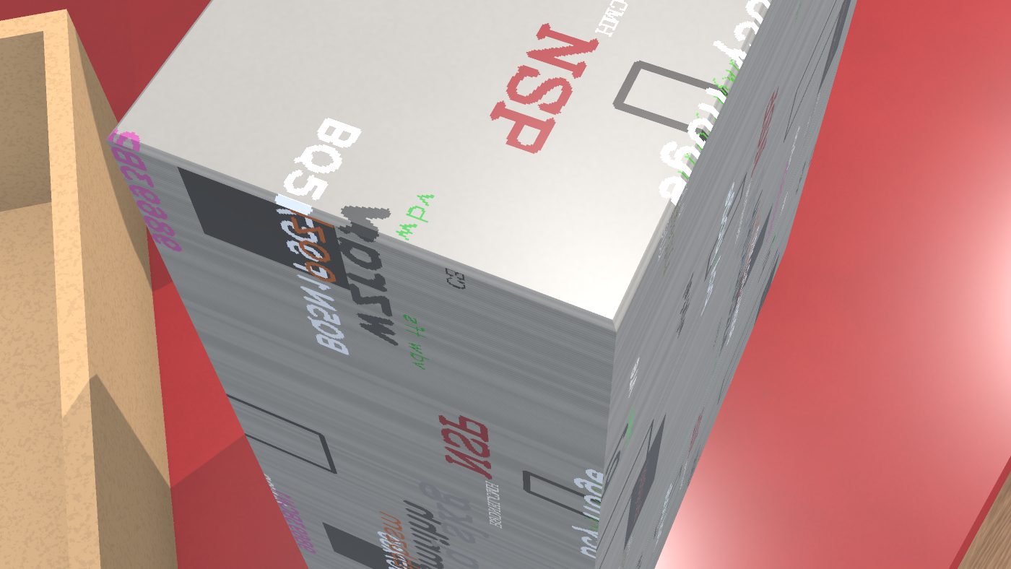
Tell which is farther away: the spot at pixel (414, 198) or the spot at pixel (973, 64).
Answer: Looks like the spot at pixel (973, 64).
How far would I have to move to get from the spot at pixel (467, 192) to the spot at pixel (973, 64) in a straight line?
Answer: 0.329 m or so.
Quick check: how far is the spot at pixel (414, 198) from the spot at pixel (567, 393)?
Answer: My estimate is 0.029 m.
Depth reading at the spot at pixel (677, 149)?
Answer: Looks like 0.147 m.
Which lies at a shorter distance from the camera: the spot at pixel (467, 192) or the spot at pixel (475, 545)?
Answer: The spot at pixel (467, 192) is closer to the camera.
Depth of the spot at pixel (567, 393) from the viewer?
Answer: Approximately 0.154 m.
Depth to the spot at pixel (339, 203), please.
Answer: About 0.145 m from the camera.
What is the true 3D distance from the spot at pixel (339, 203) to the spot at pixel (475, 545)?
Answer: Just about 0.089 m.
